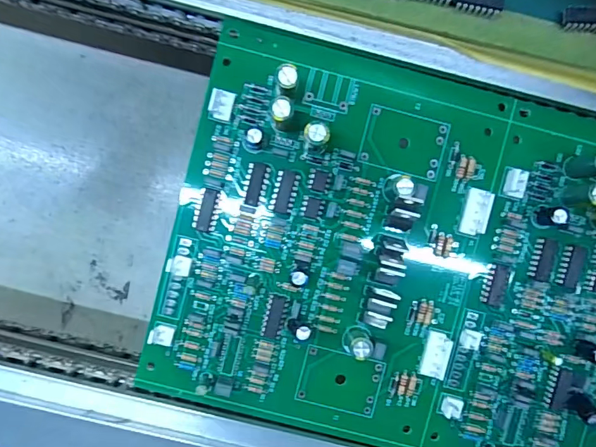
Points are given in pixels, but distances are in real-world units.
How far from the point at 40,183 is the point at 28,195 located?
11mm

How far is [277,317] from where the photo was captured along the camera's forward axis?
192mm

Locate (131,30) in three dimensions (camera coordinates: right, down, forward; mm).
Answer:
(-83, -97, 225)

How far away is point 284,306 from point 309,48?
113 millimetres

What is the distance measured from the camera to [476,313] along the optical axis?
0.195 meters

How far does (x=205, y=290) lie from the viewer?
0.194 metres

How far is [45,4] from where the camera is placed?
22.5 cm

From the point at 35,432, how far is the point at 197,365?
7.0cm

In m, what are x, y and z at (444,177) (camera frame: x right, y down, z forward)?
(0.065, -0.020, 0.194)

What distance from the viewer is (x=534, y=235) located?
0.193 meters

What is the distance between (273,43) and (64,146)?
7.04 inches

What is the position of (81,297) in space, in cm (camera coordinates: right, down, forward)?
(-14.6, 5.0, 29.9)

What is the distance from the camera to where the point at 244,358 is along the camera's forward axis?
0.638 ft

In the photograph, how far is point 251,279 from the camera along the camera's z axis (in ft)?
0.638

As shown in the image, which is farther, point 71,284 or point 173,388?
point 71,284

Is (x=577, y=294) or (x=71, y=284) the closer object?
(x=577, y=294)

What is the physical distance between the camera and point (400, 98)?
194 mm

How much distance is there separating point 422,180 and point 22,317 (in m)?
0.276

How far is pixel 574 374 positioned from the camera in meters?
0.195

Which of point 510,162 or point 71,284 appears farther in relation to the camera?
point 71,284

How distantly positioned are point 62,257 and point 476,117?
0.266 meters
